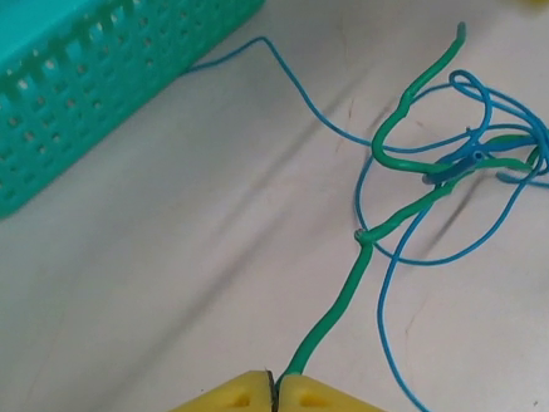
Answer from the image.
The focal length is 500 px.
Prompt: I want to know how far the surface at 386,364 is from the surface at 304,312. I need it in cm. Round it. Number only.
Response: 4

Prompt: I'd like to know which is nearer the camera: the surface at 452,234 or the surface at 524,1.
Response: surface at 524,1

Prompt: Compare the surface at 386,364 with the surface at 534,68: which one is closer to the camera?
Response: surface at 386,364

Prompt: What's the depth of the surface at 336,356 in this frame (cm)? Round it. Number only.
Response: 20

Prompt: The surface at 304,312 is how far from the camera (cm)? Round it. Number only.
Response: 20

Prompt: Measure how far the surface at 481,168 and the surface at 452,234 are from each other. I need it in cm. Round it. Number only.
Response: 4

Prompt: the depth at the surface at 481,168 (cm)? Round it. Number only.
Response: 23

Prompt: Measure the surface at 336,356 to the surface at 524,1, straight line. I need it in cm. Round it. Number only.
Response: 14

